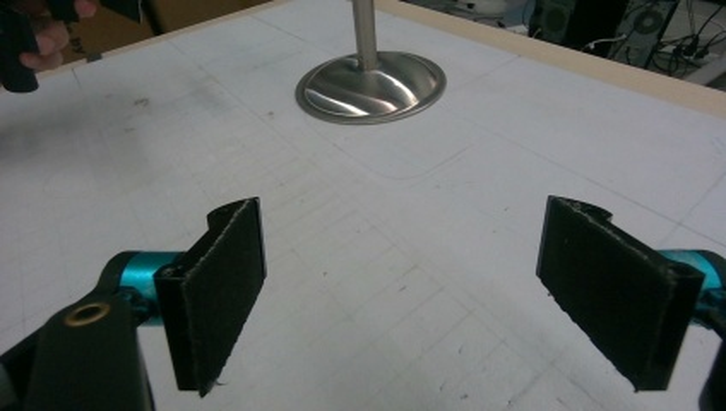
How much more depth does the point at [278, 72] have than the point at [536, 178]? Measure in cm.
Answer:
That's about 16.0 cm.
The point at [536, 178] from the point at [286, 309], distance? Measure in cm.
Answer:
approx 18.1 cm
What's the depth to the point at [158, 353]? Measure in cm.
Answer:
18.5 cm.
how far away is the point at [576, 233] from the camera in this shot
Measure in cm.
Answer:
That's 8.8 cm.
Compute the norm of the vector from the point at [278, 72] to the point at [158, 353]. Measure in cm.
Answer:
roughly 31.5 cm
Quick one: depth of the point at [286, 309]? Measure in cm.
Answer:
It's 19.7 cm away.
How far does the camera sit from the point at [509, 271]? Measure in cm.
Answer:
It's about 19.9 cm away.
Q: distance between the point at [576, 233] and the point at [591, 281]? Measure in cm.
Answer:
Just about 1.2 cm.
